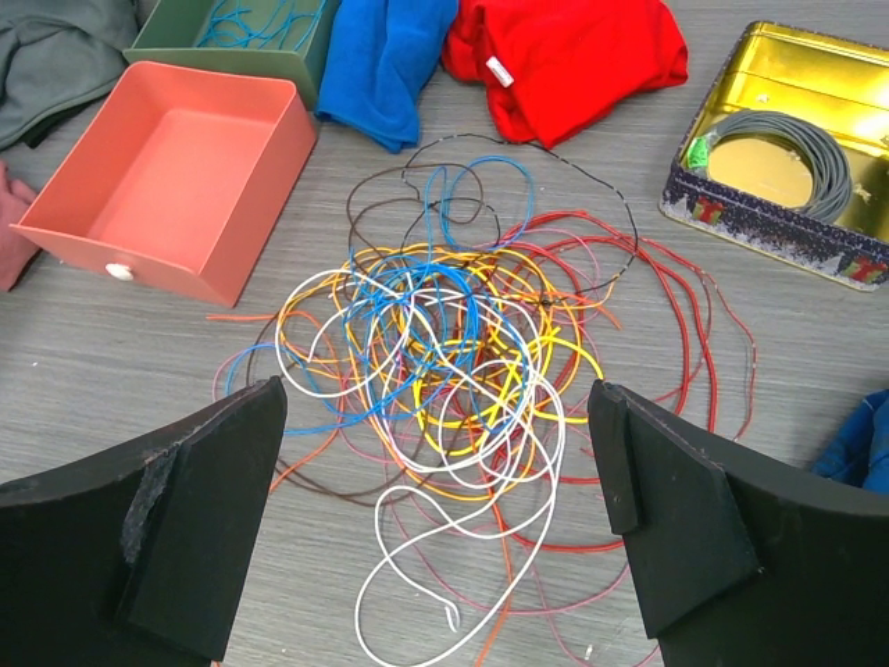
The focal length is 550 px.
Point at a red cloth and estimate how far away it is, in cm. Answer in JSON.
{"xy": [575, 56], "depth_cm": 46.1}
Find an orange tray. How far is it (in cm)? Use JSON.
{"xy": [168, 195], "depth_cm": 51.1}
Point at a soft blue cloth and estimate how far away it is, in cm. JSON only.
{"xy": [386, 42], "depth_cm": 47.5}
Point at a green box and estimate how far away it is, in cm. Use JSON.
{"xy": [171, 35], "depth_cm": 56.0}
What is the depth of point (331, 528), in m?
0.38
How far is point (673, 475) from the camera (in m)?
0.10
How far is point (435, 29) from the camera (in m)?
0.48
